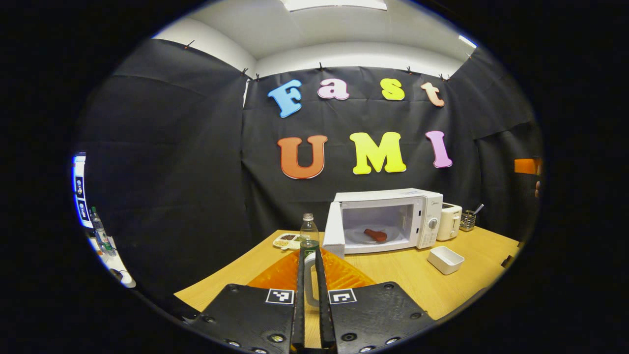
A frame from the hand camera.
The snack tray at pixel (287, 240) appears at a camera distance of 648 mm.
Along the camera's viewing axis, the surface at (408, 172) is 847 mm out.
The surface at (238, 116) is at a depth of 885 mm.
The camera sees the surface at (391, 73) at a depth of 883 mm.
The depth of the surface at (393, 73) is 880 mm.
